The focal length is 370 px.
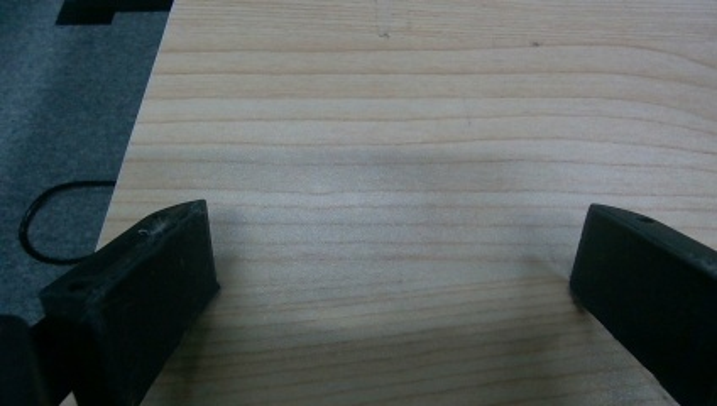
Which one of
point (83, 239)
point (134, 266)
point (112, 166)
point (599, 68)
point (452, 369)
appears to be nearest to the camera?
point (134, 266)

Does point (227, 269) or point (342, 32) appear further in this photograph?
point (342, 32)

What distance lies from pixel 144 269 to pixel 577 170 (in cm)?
11.6

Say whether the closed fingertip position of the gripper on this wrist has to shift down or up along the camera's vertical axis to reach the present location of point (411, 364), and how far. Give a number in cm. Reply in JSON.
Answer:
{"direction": "down", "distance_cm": 3.2}

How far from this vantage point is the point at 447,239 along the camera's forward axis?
0.102m

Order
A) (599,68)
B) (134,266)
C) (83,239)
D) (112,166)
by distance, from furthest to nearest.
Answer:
1. (112,166)
2. (83,239)
3. (599,68)
4. (134,266)

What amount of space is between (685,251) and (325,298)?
75 mm

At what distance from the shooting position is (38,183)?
2.383 ft

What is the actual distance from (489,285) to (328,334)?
0.044 m

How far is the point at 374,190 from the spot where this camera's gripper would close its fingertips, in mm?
13

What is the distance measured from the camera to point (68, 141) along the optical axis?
0.765m

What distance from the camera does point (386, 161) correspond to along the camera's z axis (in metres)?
0.113

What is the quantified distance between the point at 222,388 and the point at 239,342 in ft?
0.035

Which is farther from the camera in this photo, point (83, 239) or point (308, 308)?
point (83, 239)

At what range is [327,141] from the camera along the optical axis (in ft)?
0.380

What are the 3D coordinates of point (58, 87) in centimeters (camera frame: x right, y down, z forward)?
(-68.1, -26.4, 82.5)

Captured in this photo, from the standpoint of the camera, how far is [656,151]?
0.375 feet

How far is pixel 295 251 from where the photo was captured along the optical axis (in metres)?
0.101

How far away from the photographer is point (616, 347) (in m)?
0.090

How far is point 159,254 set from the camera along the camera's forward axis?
0.066 m

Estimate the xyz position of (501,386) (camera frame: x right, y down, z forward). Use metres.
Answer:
(0.034, 0.044, 0.087)

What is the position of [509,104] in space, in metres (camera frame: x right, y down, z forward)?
(0.050, -0.033, 0.122)

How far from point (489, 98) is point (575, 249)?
55mm

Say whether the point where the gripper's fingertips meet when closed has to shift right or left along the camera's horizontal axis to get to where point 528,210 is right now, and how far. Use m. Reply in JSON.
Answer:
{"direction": "right", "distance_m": 0.040}

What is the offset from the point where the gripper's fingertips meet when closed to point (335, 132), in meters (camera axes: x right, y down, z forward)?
(-0.017, -0.030, 0.003)

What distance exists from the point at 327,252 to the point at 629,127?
10.5 centimetres

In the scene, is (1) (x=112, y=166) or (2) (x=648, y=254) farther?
(1) (x=112, y=166)
